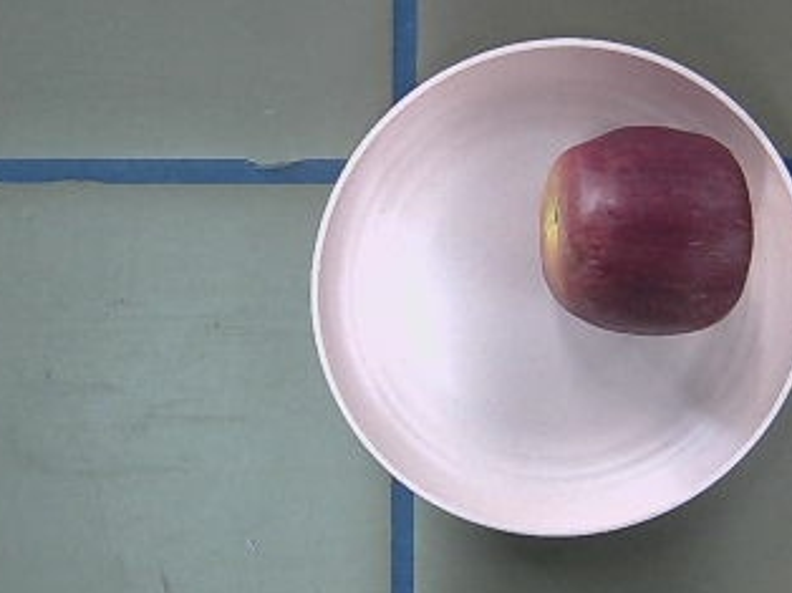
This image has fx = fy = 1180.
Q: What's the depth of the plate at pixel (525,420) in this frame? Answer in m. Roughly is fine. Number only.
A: 0.49
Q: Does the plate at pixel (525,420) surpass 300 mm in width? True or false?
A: false
